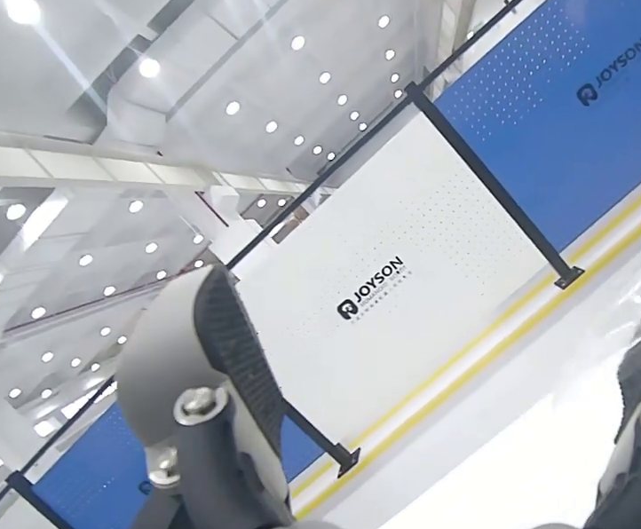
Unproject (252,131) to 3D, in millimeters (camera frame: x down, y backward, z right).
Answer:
(-1665, -5699, -828)

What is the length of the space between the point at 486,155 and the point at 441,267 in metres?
0.536

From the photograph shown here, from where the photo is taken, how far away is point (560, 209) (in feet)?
5.702

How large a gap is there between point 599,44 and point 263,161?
186.73 inches

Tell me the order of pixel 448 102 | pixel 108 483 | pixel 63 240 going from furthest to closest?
pixel 63 240
pixel 108 483
pixel 448 102

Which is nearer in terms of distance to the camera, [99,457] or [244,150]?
[99,457]

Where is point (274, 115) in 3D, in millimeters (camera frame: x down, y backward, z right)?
(-1866, -5641, -555)

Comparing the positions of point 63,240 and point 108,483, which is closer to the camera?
point 108,483

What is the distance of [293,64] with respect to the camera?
538.3 centimetres

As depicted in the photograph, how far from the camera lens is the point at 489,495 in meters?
0.268

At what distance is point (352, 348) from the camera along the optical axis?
206.2 cm

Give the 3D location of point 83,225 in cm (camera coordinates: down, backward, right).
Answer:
(-44.9, -559.0, -269.9)

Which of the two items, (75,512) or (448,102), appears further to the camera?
(75,512)

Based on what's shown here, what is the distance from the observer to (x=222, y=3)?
503.7 centimetres

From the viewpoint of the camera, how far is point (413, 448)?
5.724 feet

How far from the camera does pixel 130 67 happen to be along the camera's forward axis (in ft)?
17.147

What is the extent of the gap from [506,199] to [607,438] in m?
1.729

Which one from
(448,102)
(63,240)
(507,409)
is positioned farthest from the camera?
(63,240)

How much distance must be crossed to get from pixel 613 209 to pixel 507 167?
0.537m

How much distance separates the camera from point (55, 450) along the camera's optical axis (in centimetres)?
217.3

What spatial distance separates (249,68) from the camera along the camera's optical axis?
17.750 feet

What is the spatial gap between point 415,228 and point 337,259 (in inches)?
14.95

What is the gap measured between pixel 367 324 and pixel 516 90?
4.055 ft
